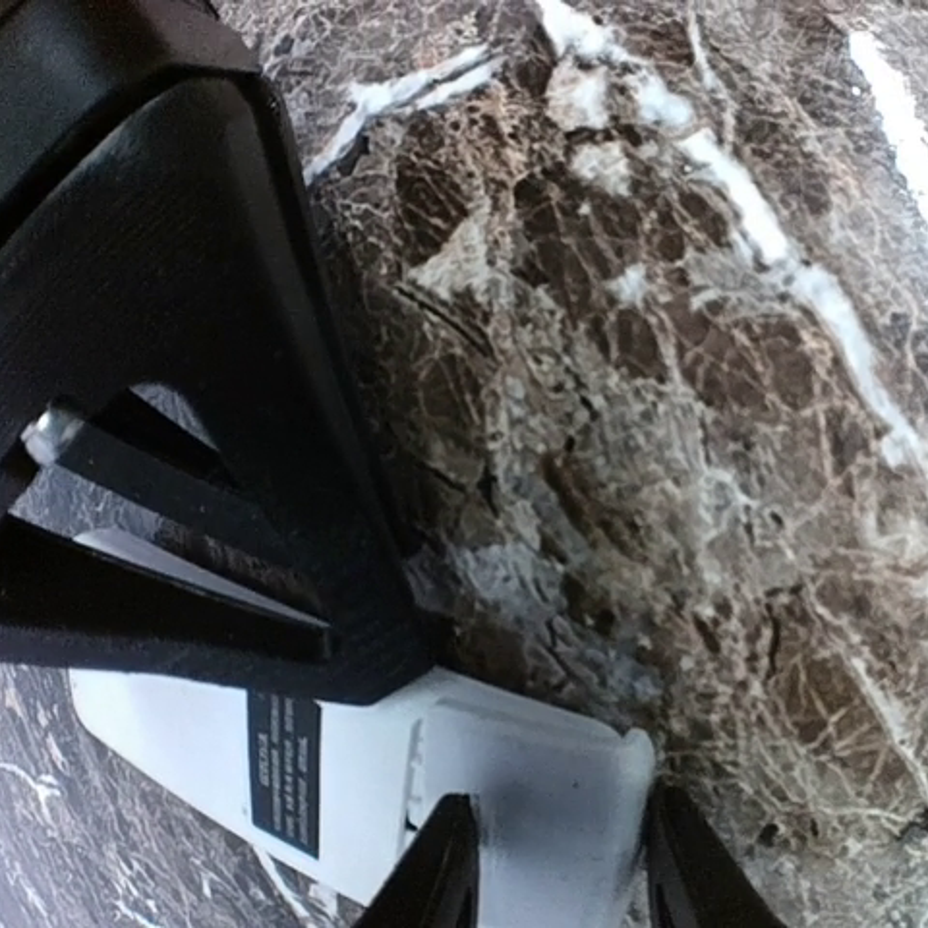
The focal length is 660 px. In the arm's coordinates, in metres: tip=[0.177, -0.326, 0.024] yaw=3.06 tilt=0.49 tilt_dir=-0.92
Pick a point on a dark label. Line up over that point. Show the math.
Dark label: pixel (283, 725)
Spot straight below the gripper: (563, 817)
Gap right in the image ≈ -0.051 m
Gap up in the image ≈ 0.008 m
Image right, in the arm's axes = (cos(yaw), sin(yaw)) = (cos(3.06), sin(3.06)) = (-0.997, 0.082)
Image up, in the arm's axes = (-sin(yaw), cos(yaw)) = (-0.082, -0.997)
Move = gap right * image right + gap up * image up = -0.051 * (-0.997, 0.082) + 0.008 * (-0.082, -0.997) = (0.050, -0.012) m
Goal = tip + move = (0.177, -0.326) + (0.050, -0.012) = (0.227, -0.338) m
Length of the move = sqrt(0.050^2 + (-0.012)^2) = 0.051 m
Lined up before the move (within 0.02 m)? 0.051 >= 0.02, so no
